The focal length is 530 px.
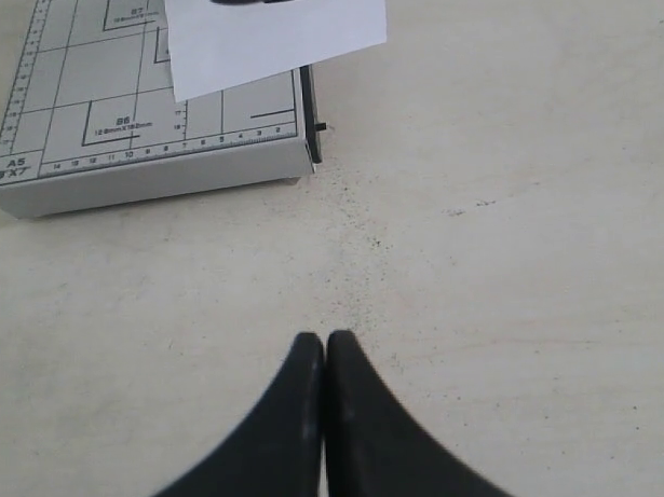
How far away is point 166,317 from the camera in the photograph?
27.8cm

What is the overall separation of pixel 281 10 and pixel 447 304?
7.85 inches

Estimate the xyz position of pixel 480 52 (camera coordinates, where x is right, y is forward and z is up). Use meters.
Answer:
(0.091, 0.325, 0.121)

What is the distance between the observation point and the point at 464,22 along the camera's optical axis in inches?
13.34

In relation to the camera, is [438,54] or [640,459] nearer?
[640,459]

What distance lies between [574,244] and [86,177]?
0.251 metres

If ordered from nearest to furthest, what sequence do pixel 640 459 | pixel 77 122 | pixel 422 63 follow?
pixel 640 459 → pixel 77 122 → pixel 422 63

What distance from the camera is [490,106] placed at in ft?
1.004

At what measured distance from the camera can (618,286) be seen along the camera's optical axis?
0.249 meters

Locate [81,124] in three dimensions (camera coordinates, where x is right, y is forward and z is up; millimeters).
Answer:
(-140, 297, 70)

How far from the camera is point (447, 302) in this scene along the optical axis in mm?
258

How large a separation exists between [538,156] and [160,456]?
0.788 ft

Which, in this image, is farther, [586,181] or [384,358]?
[586,181]

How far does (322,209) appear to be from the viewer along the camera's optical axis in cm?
29.3

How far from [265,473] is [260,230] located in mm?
231

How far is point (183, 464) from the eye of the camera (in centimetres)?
24.4

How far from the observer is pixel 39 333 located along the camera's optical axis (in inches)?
11.24

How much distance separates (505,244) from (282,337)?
12.0cm

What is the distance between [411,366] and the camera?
0.811ft

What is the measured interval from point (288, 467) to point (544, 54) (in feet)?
1.034

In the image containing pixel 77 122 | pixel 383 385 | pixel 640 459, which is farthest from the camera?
pixel 77 122

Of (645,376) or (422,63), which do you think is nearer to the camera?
(645,376)

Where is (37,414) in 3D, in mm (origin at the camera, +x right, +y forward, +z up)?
(-145, 266, -81)
